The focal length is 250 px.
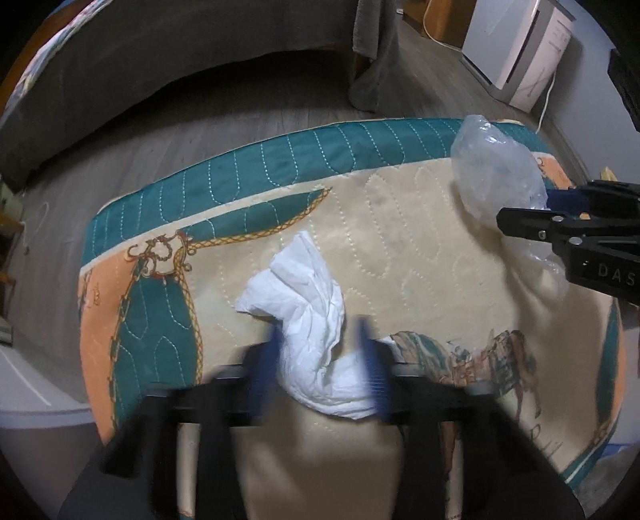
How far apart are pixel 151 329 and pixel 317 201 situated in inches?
5.06

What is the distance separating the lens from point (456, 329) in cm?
12.5

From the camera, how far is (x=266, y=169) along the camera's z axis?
0.146 metres

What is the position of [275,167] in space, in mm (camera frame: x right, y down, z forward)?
(-29, -62, 147)

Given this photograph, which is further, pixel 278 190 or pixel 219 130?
pixel 219 130

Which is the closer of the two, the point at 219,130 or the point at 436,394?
the point at 436,394

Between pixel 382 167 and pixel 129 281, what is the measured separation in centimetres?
18.3

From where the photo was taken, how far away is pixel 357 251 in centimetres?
13.8

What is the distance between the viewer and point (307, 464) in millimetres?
100

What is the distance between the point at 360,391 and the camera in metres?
0.108

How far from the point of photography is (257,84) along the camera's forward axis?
559 millimetres

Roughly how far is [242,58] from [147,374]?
618 millimetres

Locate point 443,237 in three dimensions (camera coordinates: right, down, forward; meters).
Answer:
(0.078, -0.017, 0.142)

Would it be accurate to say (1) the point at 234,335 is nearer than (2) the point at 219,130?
Yes

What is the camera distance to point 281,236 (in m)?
0.138

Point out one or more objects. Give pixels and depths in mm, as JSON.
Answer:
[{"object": "crumpled white tissue", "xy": [308, 288], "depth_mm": 127}]

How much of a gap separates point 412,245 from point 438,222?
2.6 cm

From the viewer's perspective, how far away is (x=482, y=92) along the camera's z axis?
0.615 m
